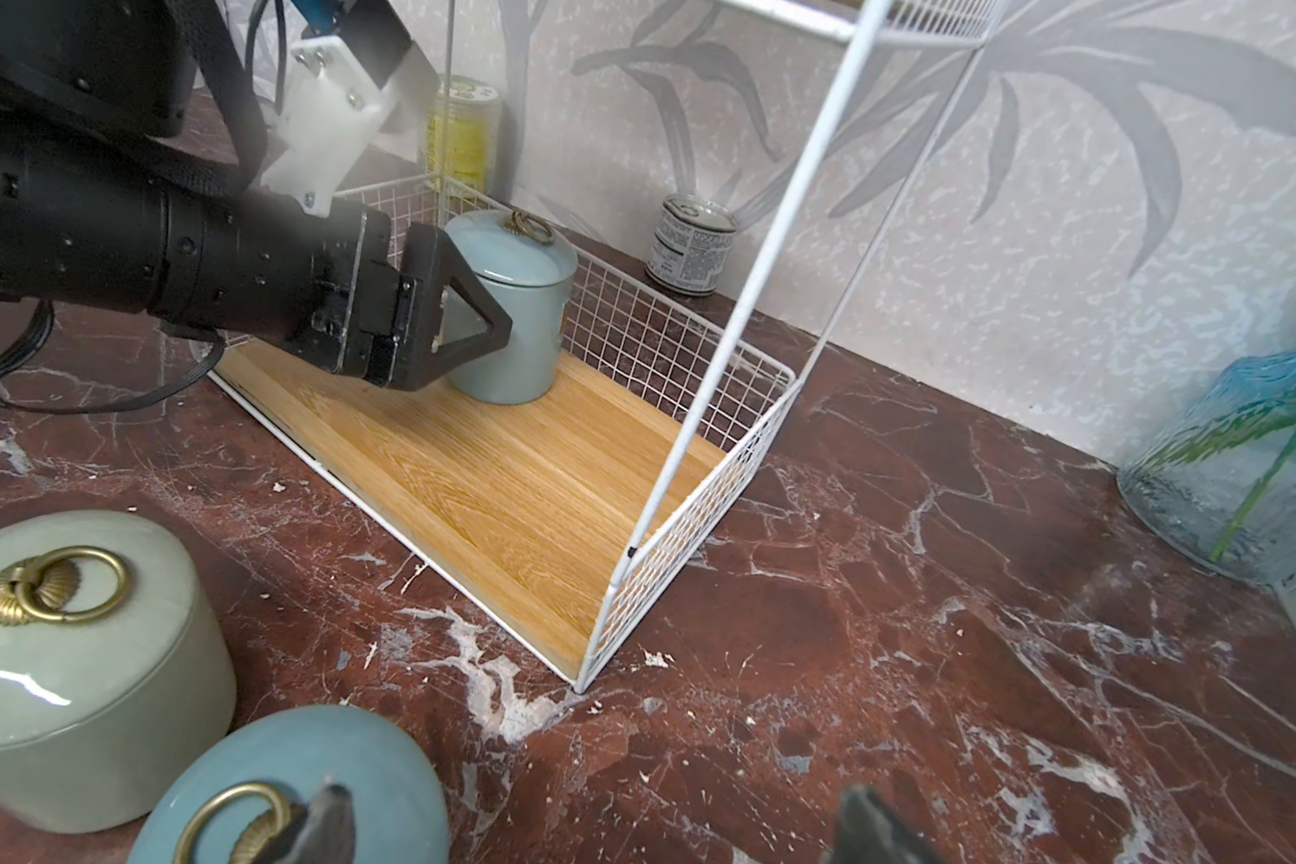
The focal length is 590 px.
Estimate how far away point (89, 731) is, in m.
0.165
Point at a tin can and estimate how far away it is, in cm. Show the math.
Location: (693, 225)
Edge pixels: (656, 231), (726, 259)
Size in the image = sqrt((726 - 656)**2 + (259 - 231)**2) = 75 px
Real size ~ 7.0 cm
Depth = focal length * real size / size in the image = 590 * 7.0 / 75 = 55.1 cm
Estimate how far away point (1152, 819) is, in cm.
29.5
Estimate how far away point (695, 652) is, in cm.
30.4
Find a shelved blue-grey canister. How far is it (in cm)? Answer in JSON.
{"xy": [515, 250], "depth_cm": 33.5}
